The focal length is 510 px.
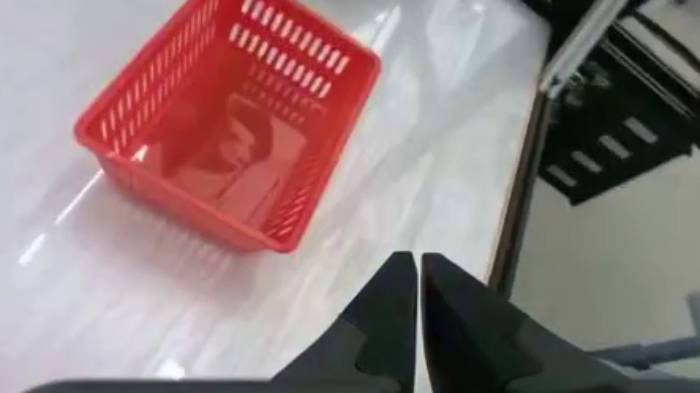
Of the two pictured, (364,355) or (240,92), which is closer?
(364,355)

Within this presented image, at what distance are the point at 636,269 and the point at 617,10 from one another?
154.9cm

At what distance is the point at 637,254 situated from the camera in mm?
1801

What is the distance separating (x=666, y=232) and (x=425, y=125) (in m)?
1.929

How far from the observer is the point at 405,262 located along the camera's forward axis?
0.326 feet

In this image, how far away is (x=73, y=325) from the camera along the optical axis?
250 mm

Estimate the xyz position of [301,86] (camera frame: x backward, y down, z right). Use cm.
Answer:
(-35.6, -7.7, -3.4)

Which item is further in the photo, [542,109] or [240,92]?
[542,109]

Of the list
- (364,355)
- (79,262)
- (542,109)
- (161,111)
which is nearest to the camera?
(364,355)

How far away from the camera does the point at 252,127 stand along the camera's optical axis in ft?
1.098

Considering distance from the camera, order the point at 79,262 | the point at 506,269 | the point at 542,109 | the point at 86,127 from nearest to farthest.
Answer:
1. the point at 86,127
2. the point at 79,262
3. the point at 506,269
4. the point at 542,109

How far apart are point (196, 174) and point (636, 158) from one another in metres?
0.564

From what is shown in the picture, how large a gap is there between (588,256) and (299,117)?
159.4 centimetres

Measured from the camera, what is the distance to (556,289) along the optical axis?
1566 mm

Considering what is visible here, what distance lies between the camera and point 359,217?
347 millimetres

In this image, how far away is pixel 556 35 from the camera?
0.541 metres

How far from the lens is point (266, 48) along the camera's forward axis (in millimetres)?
341

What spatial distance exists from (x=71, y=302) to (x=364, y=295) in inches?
8.73

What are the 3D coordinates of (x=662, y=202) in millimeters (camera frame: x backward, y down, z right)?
(-2003, 25, 1264)

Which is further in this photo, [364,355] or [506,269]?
[506,269]

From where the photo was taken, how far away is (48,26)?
30.1 centimetres

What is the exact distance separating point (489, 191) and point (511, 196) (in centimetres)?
2.4

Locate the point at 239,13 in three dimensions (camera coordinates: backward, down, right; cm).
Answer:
(-32.6, -11.7, -7.0)
